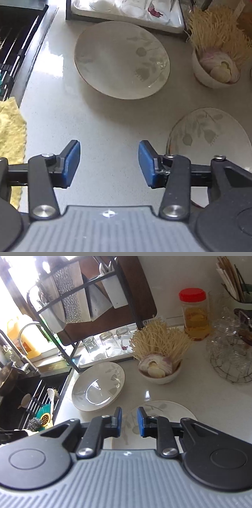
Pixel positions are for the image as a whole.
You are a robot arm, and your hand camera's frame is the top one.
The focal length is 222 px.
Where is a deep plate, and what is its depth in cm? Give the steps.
Pixel: (122, 59)
Edge pixels: (75, 46), (168, 75)
Span in the image = √((168 - 75)² + (75 - 46)²) = 97 px
Physical span ≈ 18.4 cm
Distance from the camera = focal length · physical span / span in the image = 222 · 18.4 / 97 = 42.1 cm
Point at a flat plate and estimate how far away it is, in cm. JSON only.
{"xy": [210, 136], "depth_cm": 38.8}
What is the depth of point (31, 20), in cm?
49.5
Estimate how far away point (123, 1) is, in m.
0.505
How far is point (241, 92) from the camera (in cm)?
47.0
